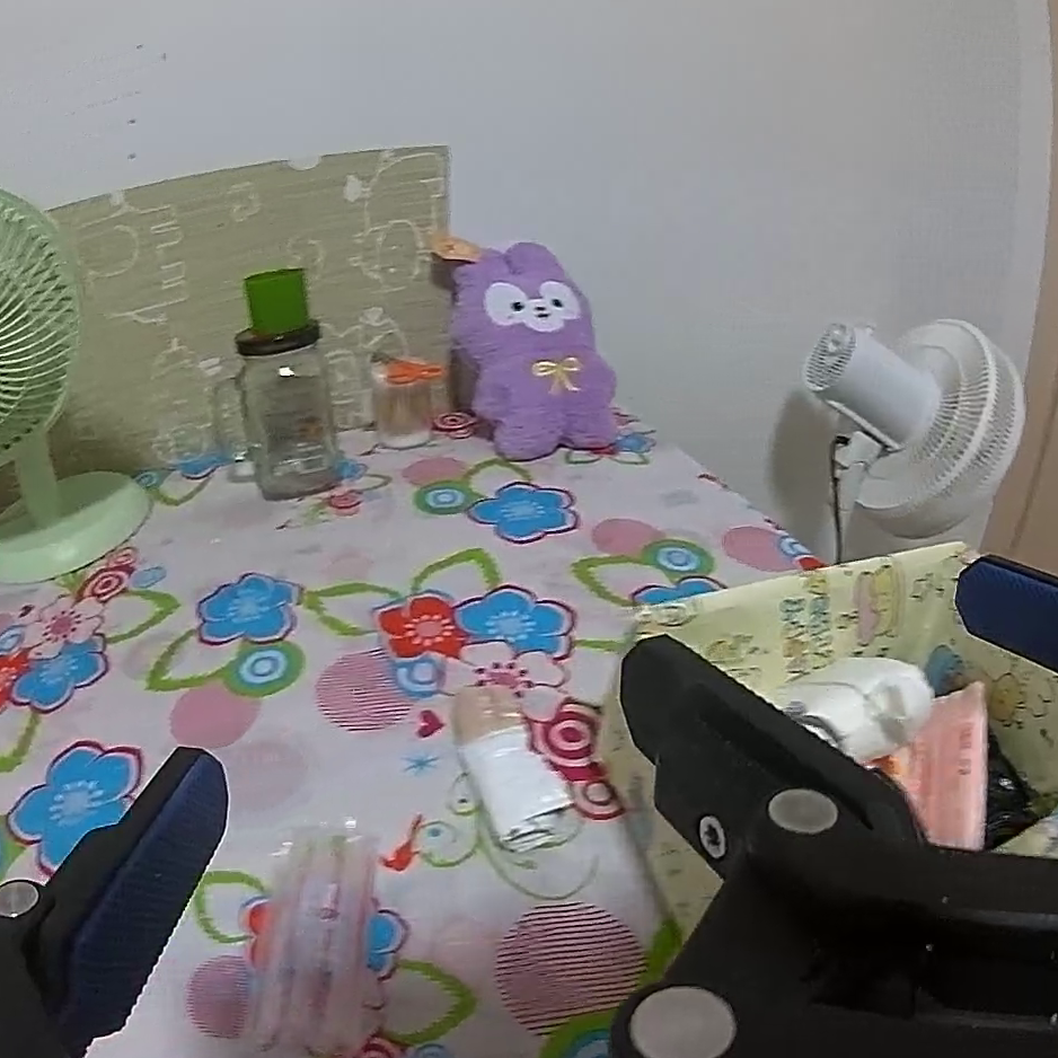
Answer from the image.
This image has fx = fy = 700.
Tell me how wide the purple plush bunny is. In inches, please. approximately 4.5 in
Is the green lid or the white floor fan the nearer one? the green lid
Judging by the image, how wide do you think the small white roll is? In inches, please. approximately 1.4 in
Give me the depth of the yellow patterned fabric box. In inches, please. approximately 11.0 in
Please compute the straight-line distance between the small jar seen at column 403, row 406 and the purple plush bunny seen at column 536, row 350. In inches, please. approximately 5.2 in
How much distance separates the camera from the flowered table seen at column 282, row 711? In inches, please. approximately 14.1 in
